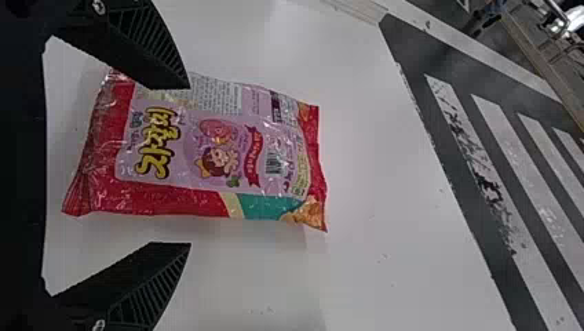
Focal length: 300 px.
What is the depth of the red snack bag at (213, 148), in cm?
28.3
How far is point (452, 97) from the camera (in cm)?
279.0
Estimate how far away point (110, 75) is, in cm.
28.4
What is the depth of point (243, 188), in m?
0.278
